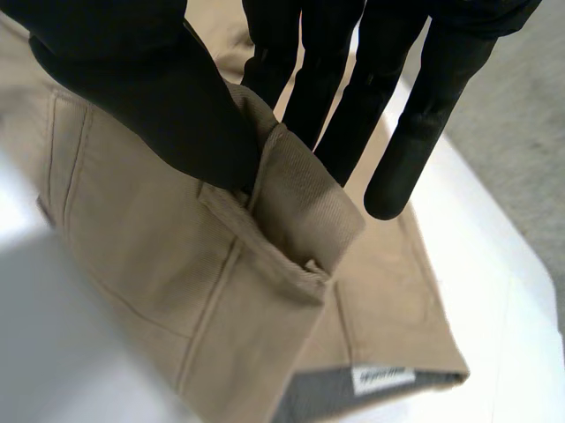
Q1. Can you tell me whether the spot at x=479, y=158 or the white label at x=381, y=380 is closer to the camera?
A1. the white label at x=381, y=380

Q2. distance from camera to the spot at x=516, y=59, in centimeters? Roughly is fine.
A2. roughly 57 centimeters

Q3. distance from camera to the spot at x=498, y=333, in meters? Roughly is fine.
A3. roughly 0.40 meters

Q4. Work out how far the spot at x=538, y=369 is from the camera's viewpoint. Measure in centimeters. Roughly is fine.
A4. roughly 42 centimeters

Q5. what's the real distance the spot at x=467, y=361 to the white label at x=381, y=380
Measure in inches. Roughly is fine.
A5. roughly 6 inches

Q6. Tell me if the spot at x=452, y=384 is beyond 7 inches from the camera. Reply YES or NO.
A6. YES

